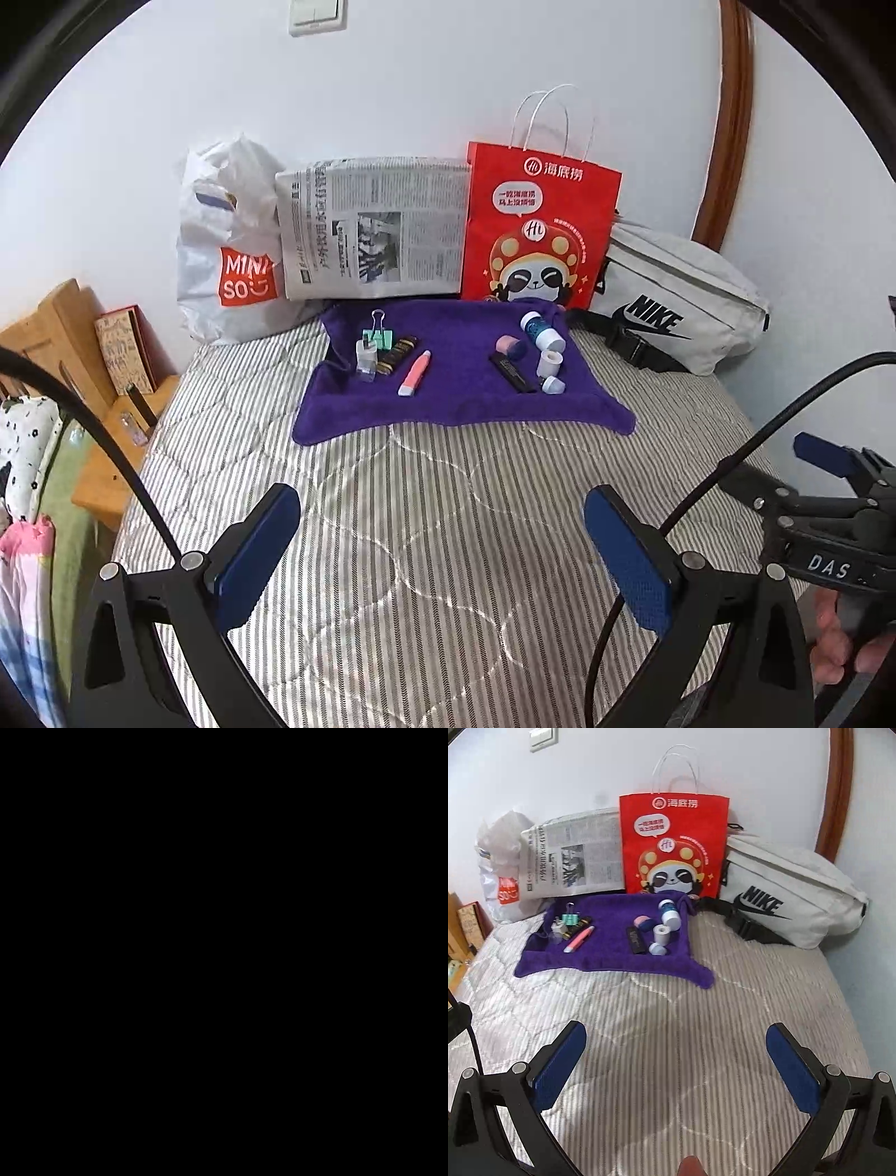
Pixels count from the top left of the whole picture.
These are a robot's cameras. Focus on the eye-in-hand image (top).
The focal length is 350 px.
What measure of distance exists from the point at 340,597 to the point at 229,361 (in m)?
0.37

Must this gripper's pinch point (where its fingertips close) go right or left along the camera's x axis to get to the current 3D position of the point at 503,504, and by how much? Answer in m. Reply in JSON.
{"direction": "right", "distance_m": 0.059}

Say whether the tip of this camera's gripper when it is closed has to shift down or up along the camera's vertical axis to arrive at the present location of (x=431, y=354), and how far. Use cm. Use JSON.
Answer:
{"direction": "up", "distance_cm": 8.2}

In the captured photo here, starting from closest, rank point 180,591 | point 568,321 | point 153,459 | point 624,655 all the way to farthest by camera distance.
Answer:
point 180,591 → point 624,655 → point 153,459 → point 568,321

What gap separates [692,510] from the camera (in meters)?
0.30

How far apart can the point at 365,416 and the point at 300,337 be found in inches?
8.39

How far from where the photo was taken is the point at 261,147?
390mm

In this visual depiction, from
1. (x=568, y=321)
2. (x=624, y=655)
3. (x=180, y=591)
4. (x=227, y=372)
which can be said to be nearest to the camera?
(x=180, y=591)

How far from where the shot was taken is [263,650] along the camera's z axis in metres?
0.19

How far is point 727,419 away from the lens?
1.343ft

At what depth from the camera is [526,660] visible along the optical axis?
201mm

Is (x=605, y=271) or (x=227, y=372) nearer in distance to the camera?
(x=227, y=372)

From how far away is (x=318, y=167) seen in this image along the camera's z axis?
0.37 metres

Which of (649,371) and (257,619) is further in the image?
(649,371)

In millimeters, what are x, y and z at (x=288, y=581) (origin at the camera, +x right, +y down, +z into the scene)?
(-130, 163, 238)

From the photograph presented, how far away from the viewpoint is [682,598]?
52mm

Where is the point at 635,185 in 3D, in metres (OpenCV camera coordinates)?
(0.370, -0.388, 0.492)

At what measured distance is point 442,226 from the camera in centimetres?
44.6

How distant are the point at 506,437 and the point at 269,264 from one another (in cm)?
35.8

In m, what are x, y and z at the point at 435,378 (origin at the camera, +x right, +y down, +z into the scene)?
(-0.009, -0.013, 0.428)

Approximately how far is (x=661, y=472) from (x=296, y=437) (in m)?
0.42

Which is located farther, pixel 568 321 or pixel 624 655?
pixel 568 321

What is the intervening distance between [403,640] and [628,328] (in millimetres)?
549

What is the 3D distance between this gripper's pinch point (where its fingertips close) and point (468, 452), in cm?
22.6

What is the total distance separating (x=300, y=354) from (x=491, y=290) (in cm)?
30.0

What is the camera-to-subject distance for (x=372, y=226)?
43.3 cm

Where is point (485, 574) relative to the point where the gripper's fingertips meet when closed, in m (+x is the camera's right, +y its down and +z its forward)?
(0.037, 0.121, 0.128)
